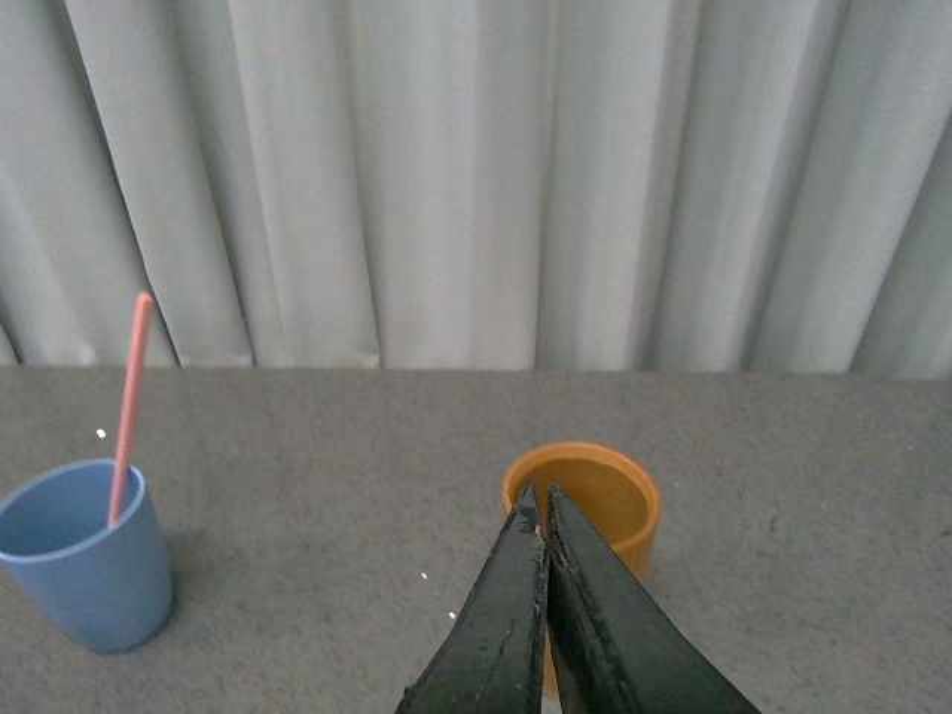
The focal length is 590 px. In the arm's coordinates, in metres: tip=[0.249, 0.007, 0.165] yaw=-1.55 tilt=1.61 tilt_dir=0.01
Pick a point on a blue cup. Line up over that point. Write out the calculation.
Blue cup: pixel (100, 580)
Spot straight below the gripper: below the image
Gap right in the image ≈ -0.227 m
Gap up in the image ≈ 0.158 m
Image right, in the arm's axes = (cos(yaw), sin(yaw)) = (cos(-1.55), sin(-1.55)) = (0.021, -1.000)
Image up, in the arm's axes = (-sin(yaw), cos(yaw)) = (1.000, 0.021)
Move = gap right · image right + gap up · image up = -0.227 · (0.021, -1.000) + 0.158 · (1.000, 0.021) = (0.153, 0.230) m
Goal = tip + move = (0.249, 0.007) + (0.153, 0.230) = (0.402, 0.237) m
Distance to move = √(0.153² + 0.230²) = 0.276 m
Lined up before moving (within 0.02 m)? 0.276 ≥ 0.02, so no
